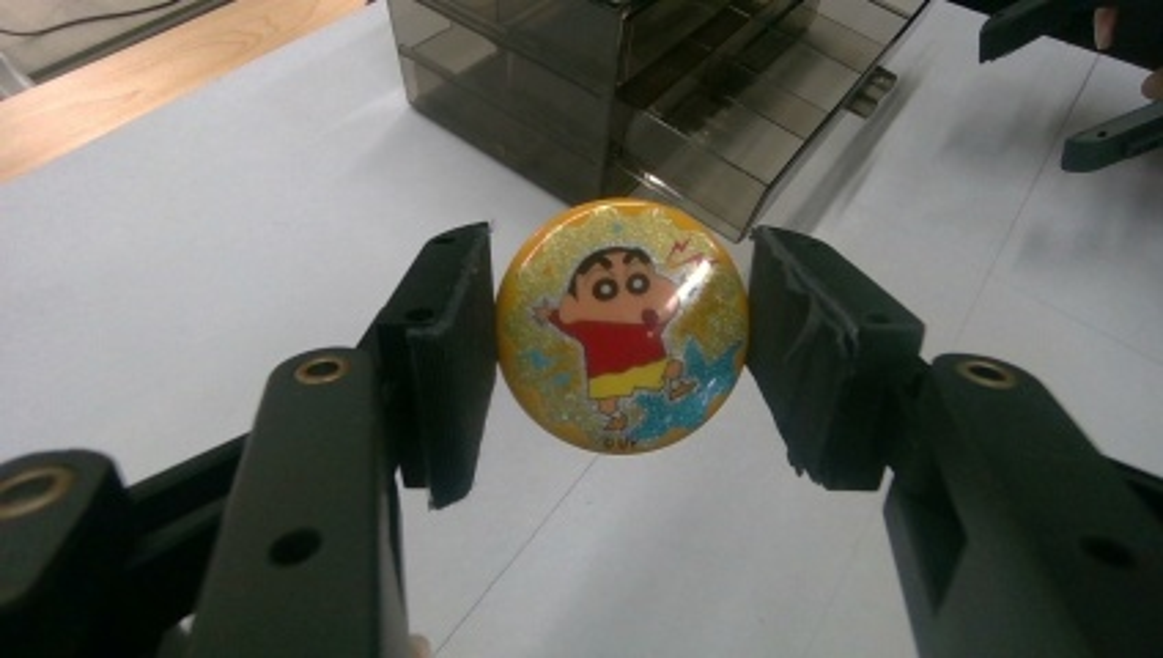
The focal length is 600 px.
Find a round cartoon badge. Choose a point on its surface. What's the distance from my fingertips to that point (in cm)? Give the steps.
Where the fingertips would meet: pixel (608, 303), depth ≈ 10.8 cm
Round cartoon badge: pixel (624, 294), depth ≈ 8.9 cm
Ahead = object depth − fingertip depth = 8.9 − 10.8 = -1.9 cm
Right of the fingertips ≈ 0.2 cm
Down from the fingertips ≈ -0.1 cm
Straight-line distance = √(ahead² + right² + down²) = √((-1.9)² + 0.2² + (-0.1)²) = 1.9 cm
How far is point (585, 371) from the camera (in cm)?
9.0
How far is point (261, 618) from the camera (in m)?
0.04
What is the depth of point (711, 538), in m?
0.21
